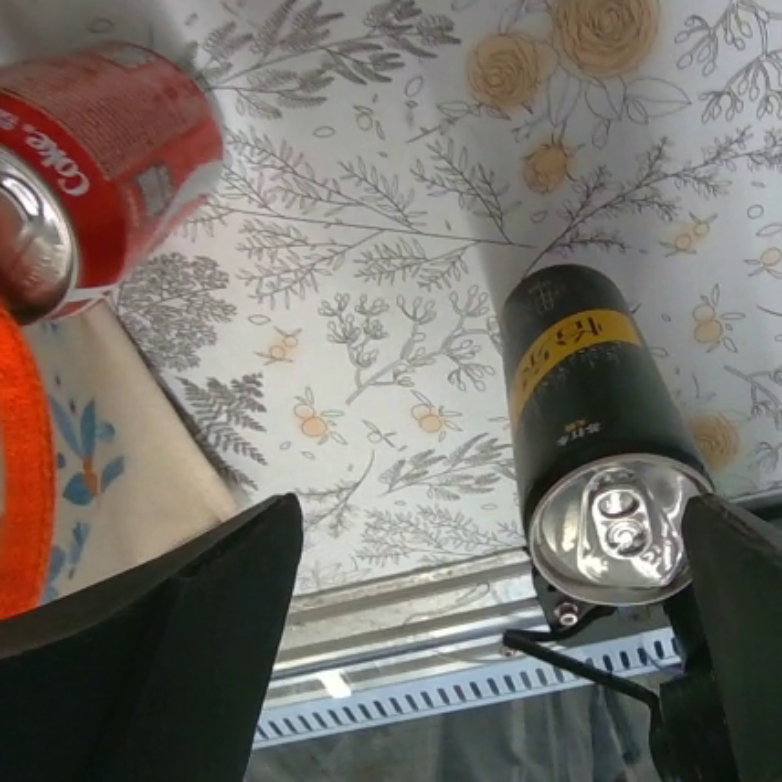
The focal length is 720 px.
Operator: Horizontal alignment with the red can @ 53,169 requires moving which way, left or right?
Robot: left
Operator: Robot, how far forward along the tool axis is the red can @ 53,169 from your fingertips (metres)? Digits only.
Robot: 0.081
